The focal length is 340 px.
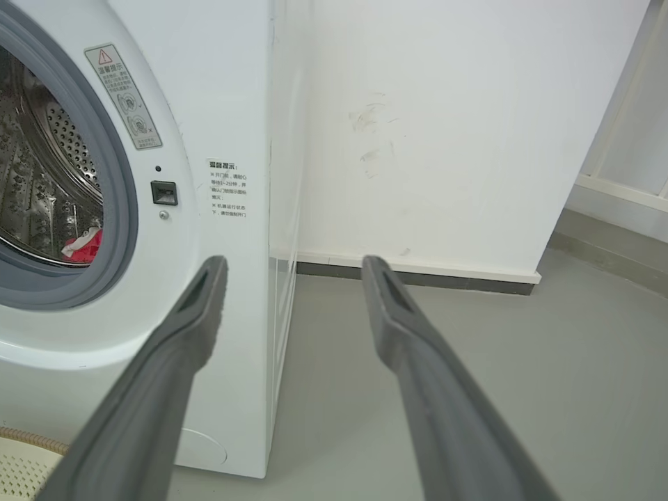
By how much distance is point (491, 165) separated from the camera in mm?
888

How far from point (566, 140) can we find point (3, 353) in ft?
3.787

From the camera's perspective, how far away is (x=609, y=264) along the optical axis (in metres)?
1.261

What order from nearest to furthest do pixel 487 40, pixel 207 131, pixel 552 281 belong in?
pixel 207 131 → pixel 487 40 → pixel 552 281

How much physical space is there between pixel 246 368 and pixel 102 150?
27.5cm

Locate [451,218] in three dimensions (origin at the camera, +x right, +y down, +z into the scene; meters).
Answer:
(0.310, -0.086, 0.962)

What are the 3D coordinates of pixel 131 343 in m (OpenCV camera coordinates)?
(-0.249, 0.115, 0.394)

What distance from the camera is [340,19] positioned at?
737mm

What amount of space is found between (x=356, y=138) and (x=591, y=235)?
1.024m

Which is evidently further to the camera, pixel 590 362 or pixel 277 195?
pixel 590 362

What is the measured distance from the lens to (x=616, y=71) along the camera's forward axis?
0.770m

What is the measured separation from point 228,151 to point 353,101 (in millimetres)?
635

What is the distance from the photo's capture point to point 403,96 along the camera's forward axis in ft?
2.669

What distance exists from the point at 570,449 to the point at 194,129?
2.657 feet

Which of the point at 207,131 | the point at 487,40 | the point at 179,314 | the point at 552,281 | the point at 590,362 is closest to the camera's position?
the point at 179,314

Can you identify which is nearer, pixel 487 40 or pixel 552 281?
pixel 487 40

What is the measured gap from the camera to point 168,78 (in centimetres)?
23.5

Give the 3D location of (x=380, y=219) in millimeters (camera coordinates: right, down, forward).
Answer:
(127, -86, 970)

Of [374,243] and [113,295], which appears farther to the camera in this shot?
[374,243]

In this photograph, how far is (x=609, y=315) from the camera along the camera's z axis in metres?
1.028

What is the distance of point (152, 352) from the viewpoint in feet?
0.236

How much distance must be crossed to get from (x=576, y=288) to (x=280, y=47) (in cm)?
119.7

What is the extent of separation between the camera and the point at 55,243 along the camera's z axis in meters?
0.488
